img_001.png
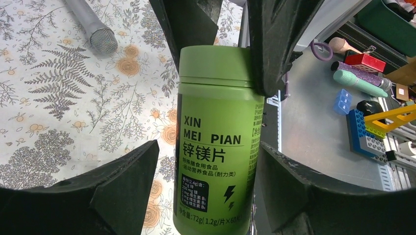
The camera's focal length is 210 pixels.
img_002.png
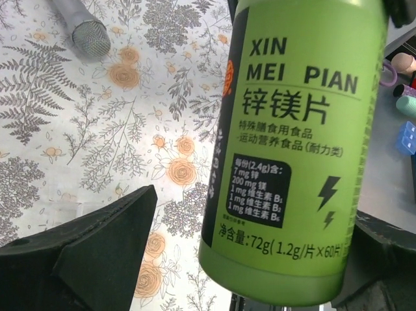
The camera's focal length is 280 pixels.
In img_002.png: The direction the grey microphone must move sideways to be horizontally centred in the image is right.
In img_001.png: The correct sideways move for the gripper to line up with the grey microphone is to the left.
